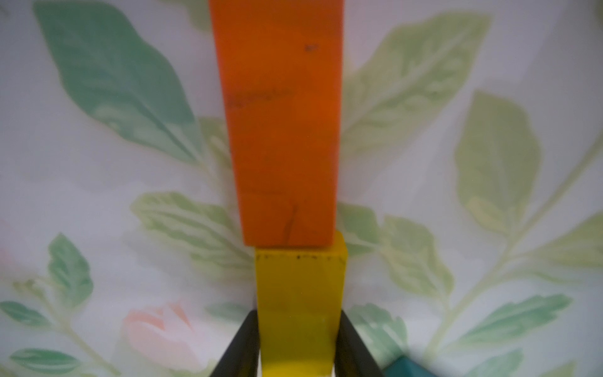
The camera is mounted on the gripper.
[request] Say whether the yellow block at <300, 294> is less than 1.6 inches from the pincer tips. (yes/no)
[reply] Yes
